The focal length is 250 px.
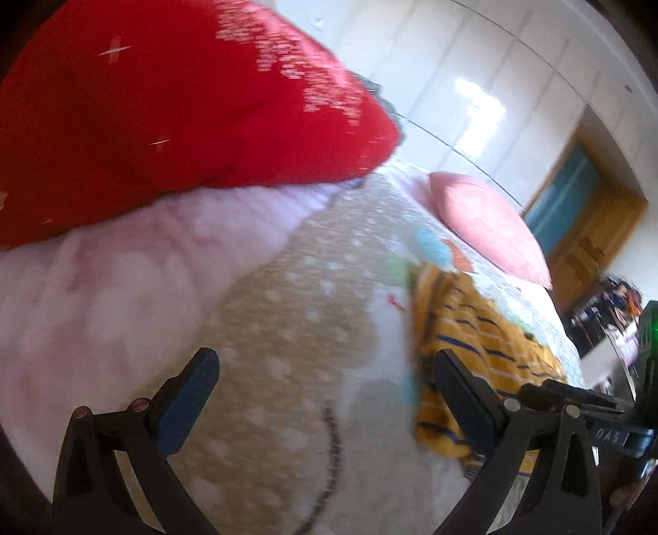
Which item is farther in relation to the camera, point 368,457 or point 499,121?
point 499,121

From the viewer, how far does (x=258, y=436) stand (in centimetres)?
12.1

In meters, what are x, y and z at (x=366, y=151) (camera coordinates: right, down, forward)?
(0.069, -0.213, 0.392)

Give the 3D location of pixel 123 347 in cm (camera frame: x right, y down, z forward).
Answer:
(-13.1, 4.6, 11.9)

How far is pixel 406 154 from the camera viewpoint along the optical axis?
1.89m

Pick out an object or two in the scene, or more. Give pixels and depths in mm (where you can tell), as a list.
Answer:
- pale pink quilt (103, 288)
- pink pillow (489, 226): 522 mm
- big red cushion (164, 103): 136 mm
- wooden door (592, 230)

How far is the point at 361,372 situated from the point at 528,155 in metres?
2.41

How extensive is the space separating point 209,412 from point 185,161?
223 mm

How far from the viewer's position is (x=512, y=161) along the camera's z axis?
1.56 m

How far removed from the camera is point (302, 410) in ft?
0.48

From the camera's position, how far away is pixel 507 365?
0.21 meters

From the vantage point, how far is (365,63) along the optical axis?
5.110ft

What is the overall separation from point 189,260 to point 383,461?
0.22 m

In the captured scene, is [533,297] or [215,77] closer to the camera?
[215,77]

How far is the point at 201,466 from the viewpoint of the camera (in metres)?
0.09

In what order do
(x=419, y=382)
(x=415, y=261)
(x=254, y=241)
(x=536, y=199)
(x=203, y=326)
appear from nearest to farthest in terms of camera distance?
(x=203, y=326), (x=419, y=382), (x=254, y=241), (x=415, y=261), (x=536, y=199)

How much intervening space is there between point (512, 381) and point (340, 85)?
41.5 cm

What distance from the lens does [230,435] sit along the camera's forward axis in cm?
11.5
